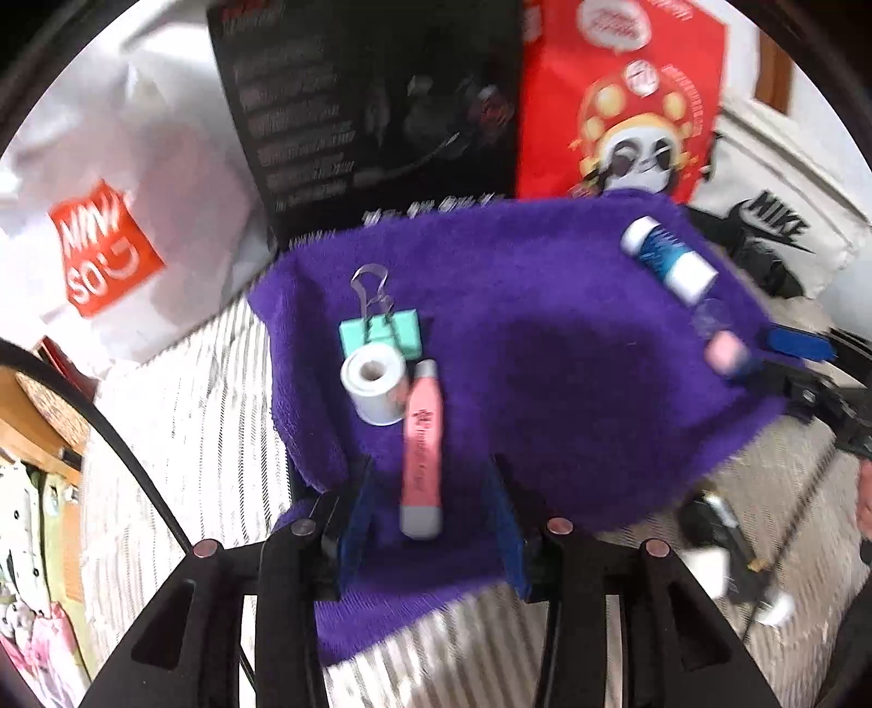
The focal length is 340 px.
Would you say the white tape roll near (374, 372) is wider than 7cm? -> no
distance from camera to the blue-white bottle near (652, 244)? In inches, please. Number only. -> 7.9
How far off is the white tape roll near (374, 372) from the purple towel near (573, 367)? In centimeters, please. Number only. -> 11.0
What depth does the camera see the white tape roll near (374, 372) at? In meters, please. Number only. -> 0.157
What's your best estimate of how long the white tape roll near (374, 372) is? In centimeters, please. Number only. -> 4.1
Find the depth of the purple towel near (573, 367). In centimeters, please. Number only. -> 17.9
